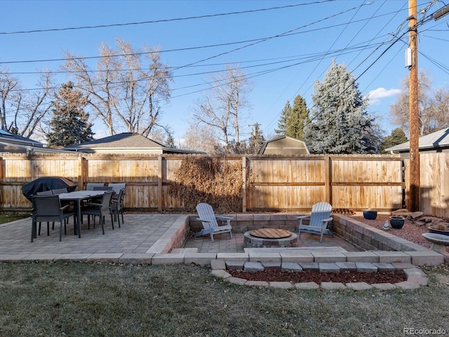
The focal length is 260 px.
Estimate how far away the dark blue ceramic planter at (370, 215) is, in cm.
611.7
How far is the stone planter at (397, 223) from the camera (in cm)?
503.5
